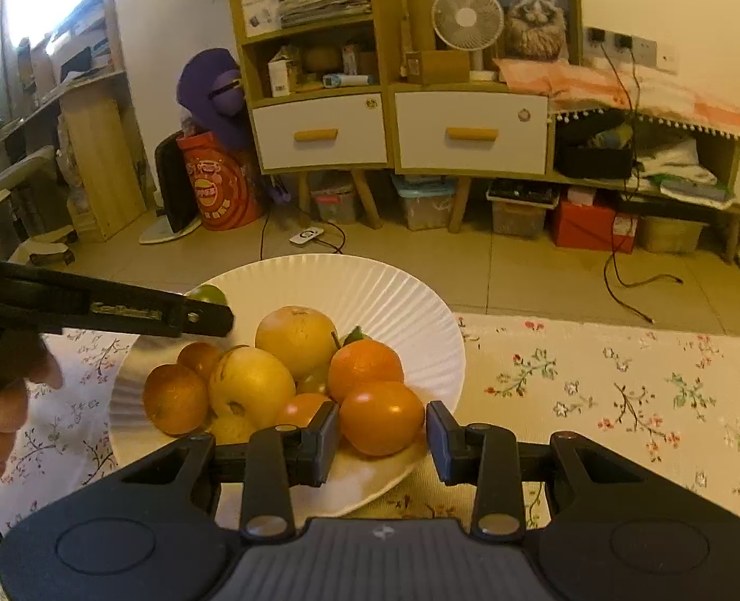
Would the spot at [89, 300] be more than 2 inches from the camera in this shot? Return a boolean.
true
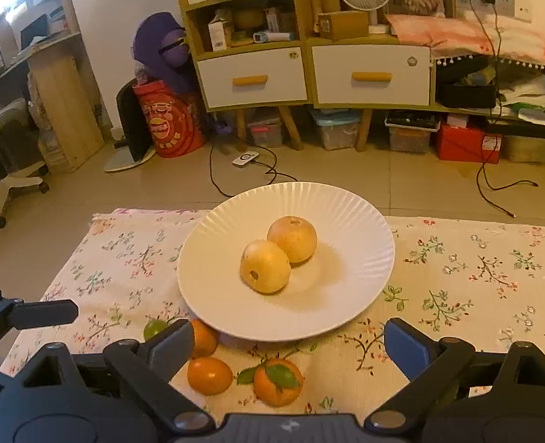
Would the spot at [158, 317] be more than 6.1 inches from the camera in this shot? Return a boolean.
true
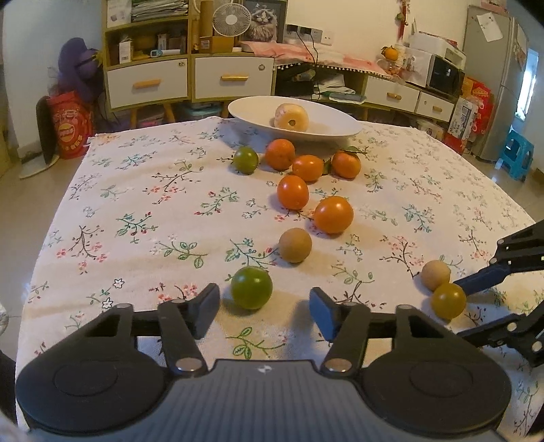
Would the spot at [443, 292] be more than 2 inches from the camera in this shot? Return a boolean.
true
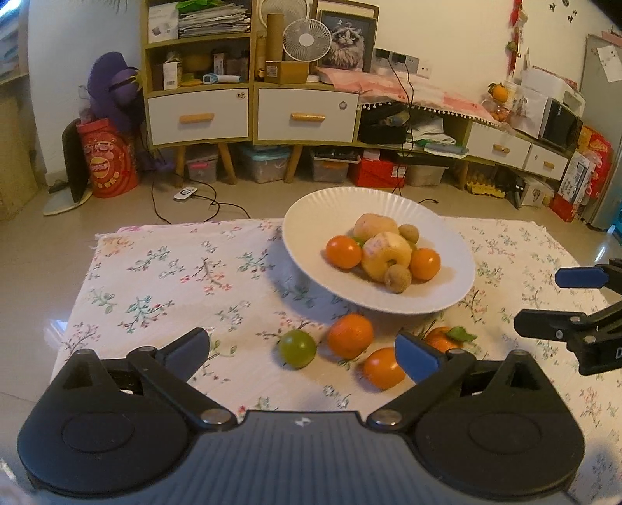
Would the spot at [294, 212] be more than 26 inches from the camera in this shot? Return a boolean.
false
